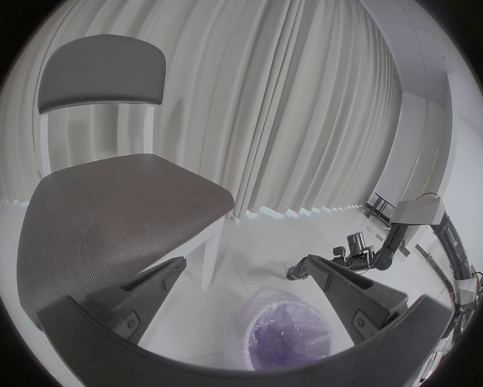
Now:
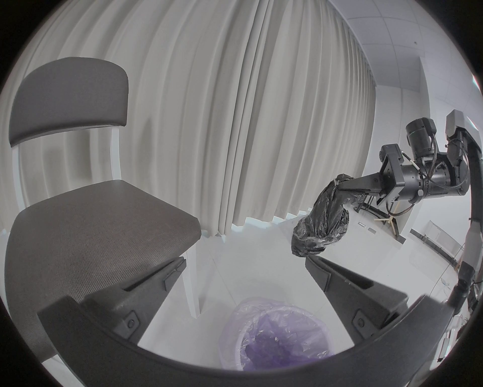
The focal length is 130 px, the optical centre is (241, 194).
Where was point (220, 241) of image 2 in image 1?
[233, 224]
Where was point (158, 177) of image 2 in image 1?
[184, 157]
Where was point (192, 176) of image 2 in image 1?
[216, 160]
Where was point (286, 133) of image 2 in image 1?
[309, 128]
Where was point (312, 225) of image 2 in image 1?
moved
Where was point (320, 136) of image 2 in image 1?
[342, 135]
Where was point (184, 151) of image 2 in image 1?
[211, 135]
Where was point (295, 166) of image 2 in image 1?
[315, 162]
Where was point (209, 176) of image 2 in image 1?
[232, 161]
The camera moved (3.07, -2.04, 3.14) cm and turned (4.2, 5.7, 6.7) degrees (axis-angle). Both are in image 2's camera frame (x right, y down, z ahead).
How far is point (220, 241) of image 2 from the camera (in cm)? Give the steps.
Match in image 1: (233, 224)
Lens distortion: small
Without the rotation = (233, 224) rotated by (-4.2, -5.7, -6.7) degrees = (224, 236)
Disparity in y = 236 - 241 = -5 px, too small to triangulate
Depth by eye ≈ 78.5 cm
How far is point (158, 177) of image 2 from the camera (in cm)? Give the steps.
Match in image 1: (184, 157)
Lens distortion: too large to triangulate
Depth by eye ≈ 53.9 cm
